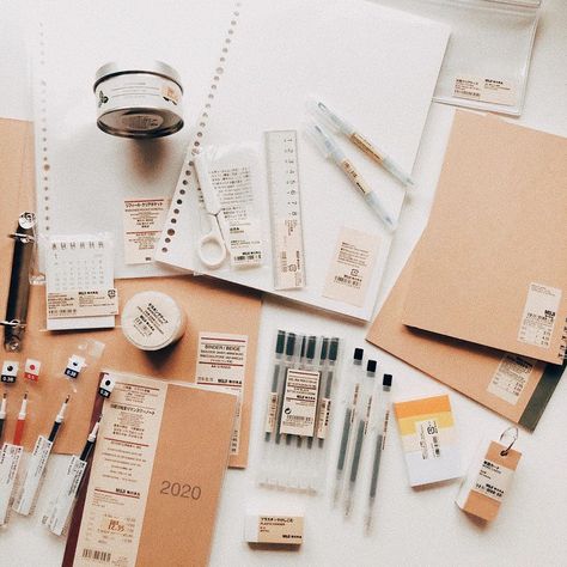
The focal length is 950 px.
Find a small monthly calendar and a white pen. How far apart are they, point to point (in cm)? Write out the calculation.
Small monthly calendar: at (80, 282), depth ≈ 90.8 cm
White pen: at (349, 171), depth ≈ 90.9 cm
Gap across the image ≈ 27.9 cm
Depth gap = 90.9 - 90.8 = 0.1 cm
Total distance = √(gap across the image² + depth gap²) = √(27.9² + 0.1²) = 27.9 cm
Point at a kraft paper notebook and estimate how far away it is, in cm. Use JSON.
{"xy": [467, 361], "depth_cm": 90.9}
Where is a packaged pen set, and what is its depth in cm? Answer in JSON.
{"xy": [299, 412], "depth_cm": 89.8}
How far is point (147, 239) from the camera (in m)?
0.91
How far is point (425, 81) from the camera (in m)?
0.92
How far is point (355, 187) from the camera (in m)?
0.91
